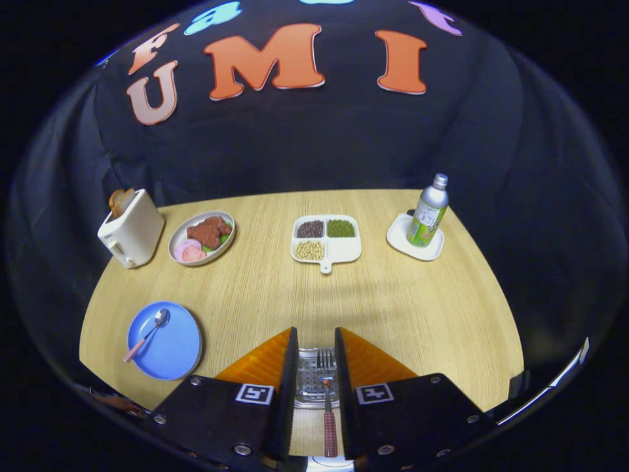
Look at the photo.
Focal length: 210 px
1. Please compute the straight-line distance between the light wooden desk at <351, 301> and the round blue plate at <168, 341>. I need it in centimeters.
39.3
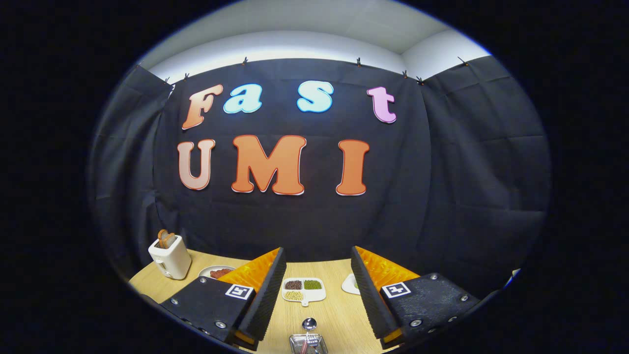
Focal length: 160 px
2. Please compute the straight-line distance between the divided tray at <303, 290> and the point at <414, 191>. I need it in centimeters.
77.9
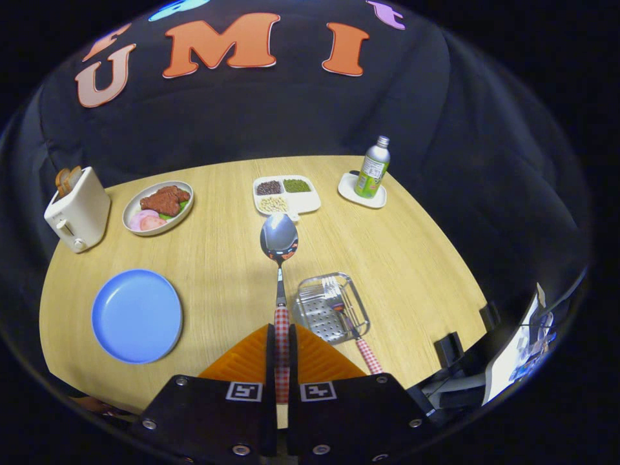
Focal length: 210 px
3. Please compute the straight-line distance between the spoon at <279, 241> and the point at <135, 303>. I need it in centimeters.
31.7
